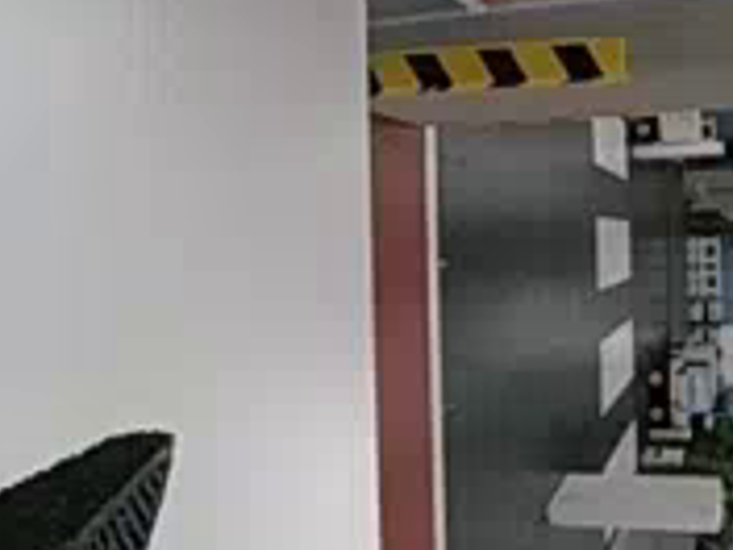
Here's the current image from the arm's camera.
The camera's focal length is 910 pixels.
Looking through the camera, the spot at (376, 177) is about 273.5 centimeters away.
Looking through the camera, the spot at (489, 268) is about 390.7 centimeters away.
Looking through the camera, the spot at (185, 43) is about 43.8 centimeters away.
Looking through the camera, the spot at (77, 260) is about 37.5 centimeters away.
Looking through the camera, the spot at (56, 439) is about 36.8 centimeters away.
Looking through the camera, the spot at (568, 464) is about 540.0 centimeters away.
